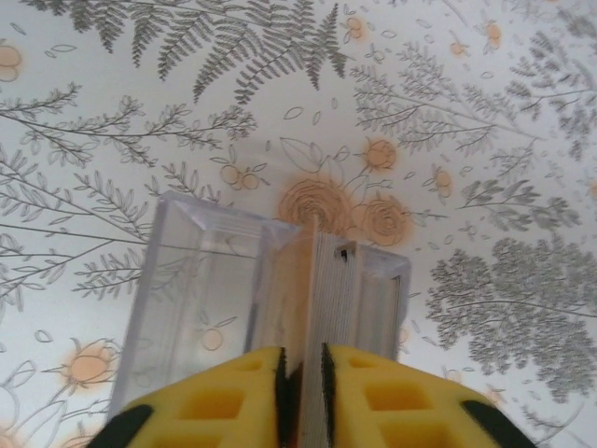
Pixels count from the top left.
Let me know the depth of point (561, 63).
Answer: Roughly 286 mm from the viewpoint.
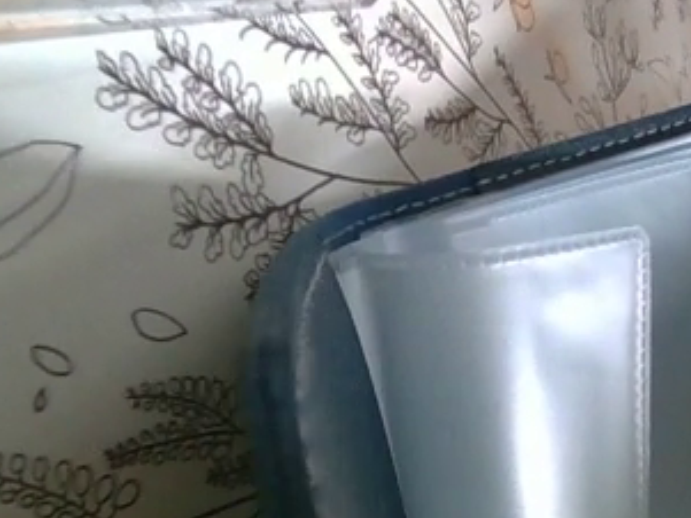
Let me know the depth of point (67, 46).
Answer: Roughly 98 mm from the viewpoint.
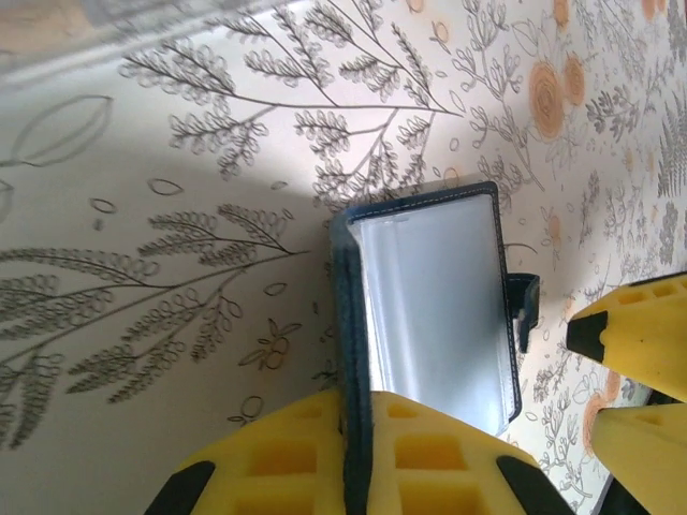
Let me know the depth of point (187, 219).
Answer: Roughly 95 mm from the viewpoint.
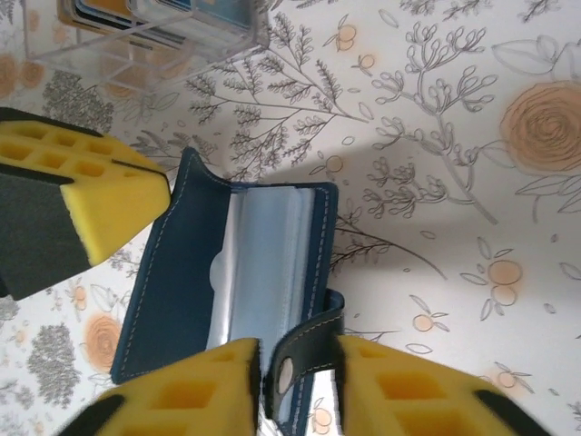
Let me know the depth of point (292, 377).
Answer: Roughly 93 mm from the viewpoint.
